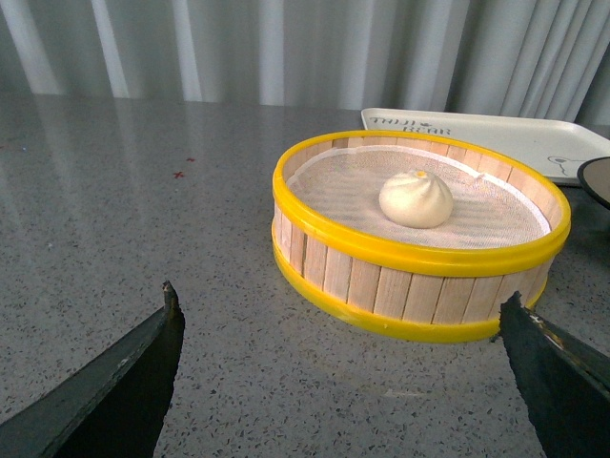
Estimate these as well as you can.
L/R of the yellow-rimmed steamer basket at 410,291 w.r.t. gripper: right
the yellow-rimmed steamer basket at 410,291 depth along approach from the fingertips (mm): 94
